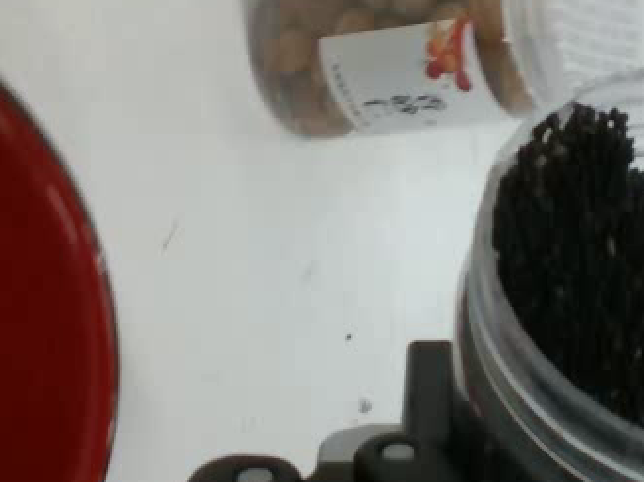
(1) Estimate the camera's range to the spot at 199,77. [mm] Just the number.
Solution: 399
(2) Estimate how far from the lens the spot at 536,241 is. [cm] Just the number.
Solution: 17.3
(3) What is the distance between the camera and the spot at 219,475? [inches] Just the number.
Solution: 5.6
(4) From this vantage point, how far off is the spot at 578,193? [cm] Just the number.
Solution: 17.4
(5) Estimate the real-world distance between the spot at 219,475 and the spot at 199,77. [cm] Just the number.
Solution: 27.1
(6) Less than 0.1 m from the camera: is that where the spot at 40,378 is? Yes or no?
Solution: No
